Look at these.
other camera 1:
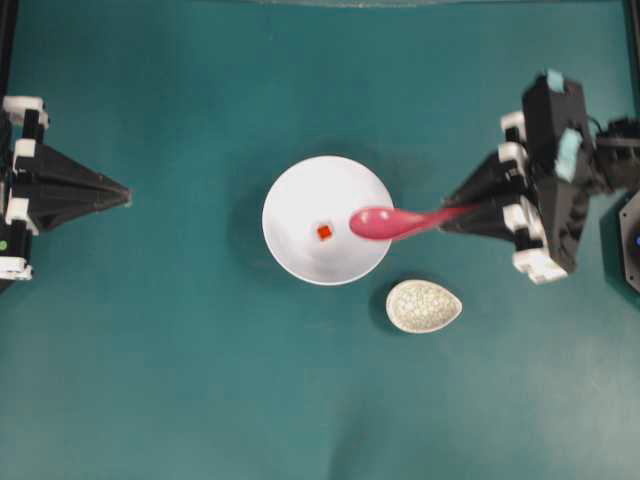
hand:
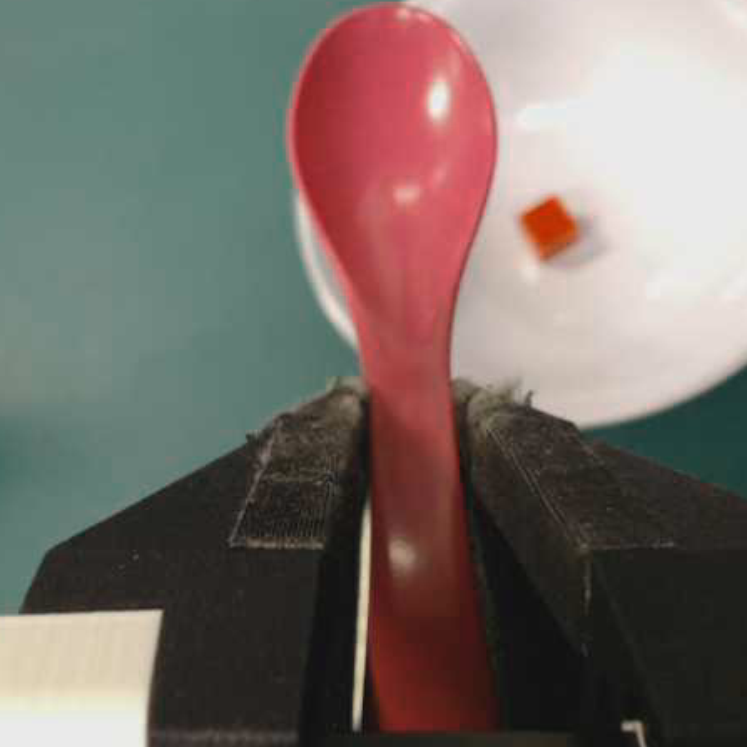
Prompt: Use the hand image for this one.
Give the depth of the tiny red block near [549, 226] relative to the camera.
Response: Around 34.5 centimeters.

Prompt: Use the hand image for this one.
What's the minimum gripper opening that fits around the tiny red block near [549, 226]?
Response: Around 1.5 centimeters.

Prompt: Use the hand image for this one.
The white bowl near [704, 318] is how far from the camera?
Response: Around 31.6 centimeters.

